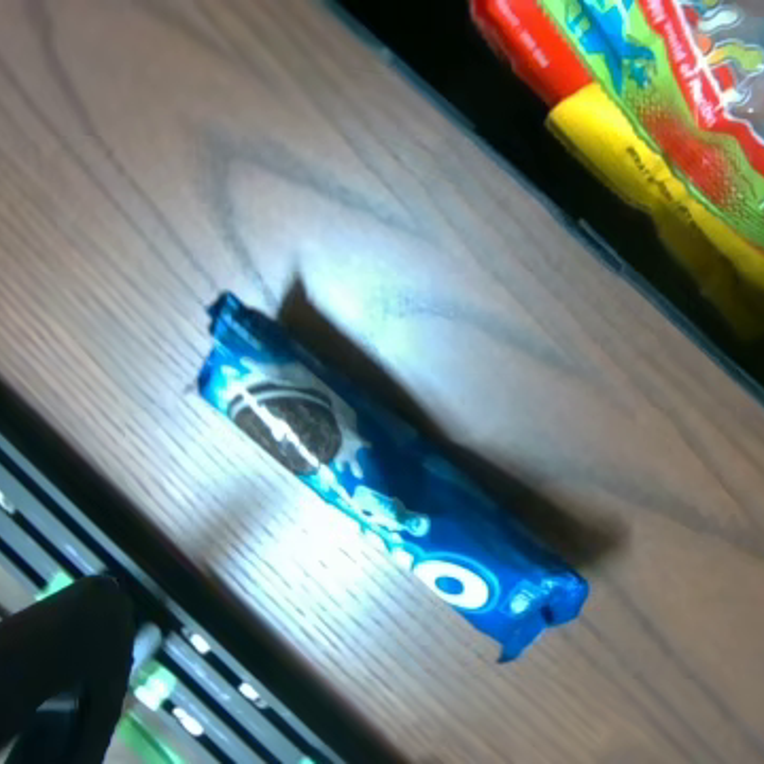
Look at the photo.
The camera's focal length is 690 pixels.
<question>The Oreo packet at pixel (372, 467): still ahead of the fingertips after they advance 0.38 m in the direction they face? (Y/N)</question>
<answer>N</answer>
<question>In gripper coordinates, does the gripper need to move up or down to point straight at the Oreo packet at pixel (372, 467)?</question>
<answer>Down</answer>
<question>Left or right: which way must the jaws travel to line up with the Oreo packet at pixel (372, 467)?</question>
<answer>Left</answer>
